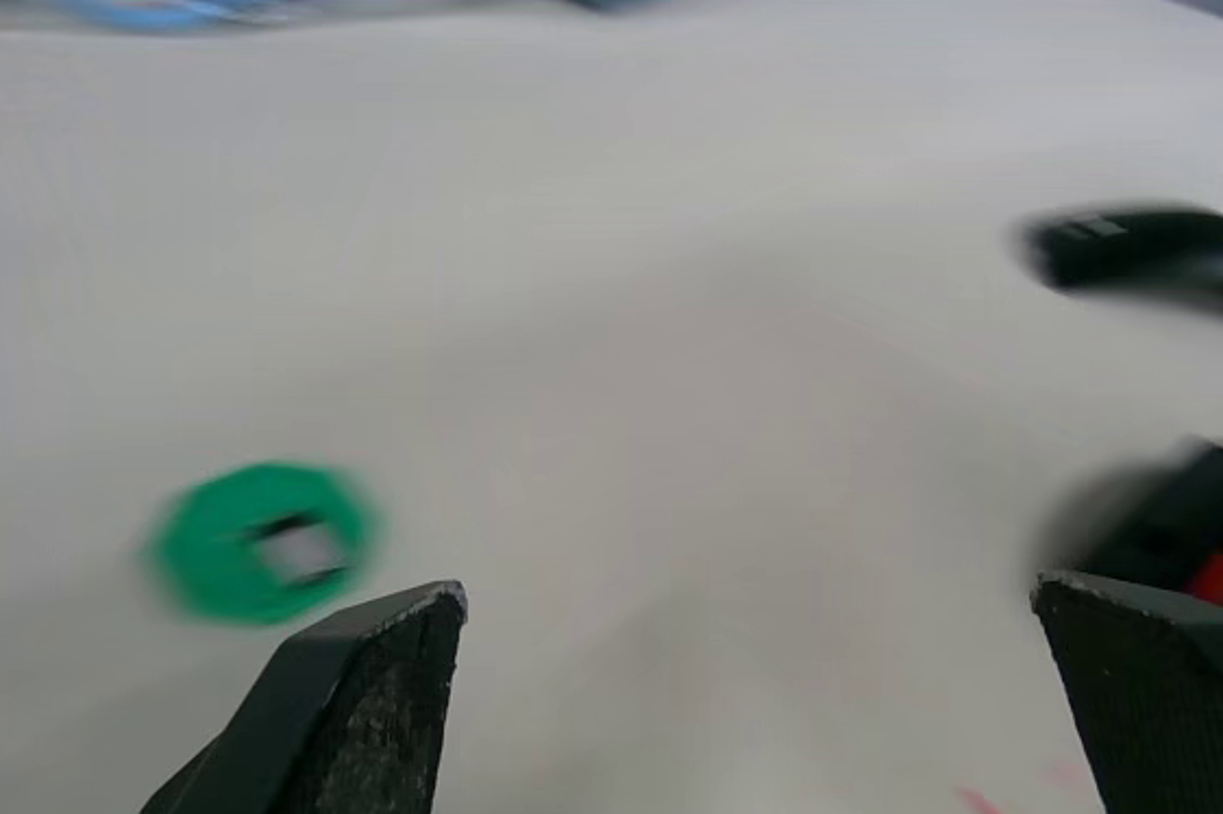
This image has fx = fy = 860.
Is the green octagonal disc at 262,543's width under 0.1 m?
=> yes
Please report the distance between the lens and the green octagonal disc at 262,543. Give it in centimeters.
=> Roughly 19.7 cm from the viewpoint.
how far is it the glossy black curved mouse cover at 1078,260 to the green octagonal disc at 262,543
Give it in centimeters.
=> Roughly 31.6 cm.
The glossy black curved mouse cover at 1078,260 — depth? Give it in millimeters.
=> Roughly 340 mm from the viewpoint.
